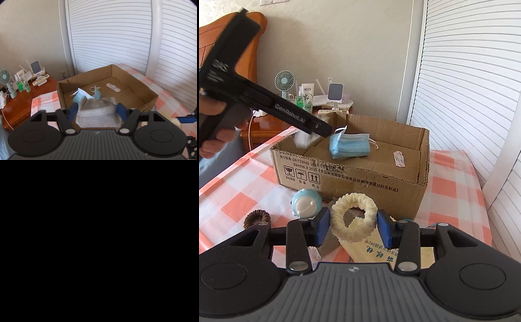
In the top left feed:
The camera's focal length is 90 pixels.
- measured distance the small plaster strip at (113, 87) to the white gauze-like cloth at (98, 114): 24.1 centimetres.
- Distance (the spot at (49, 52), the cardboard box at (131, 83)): 76.7 centimetres.
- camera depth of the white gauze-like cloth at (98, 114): 12.1 centimetres.
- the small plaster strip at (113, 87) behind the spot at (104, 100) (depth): 21.9 centimetres.
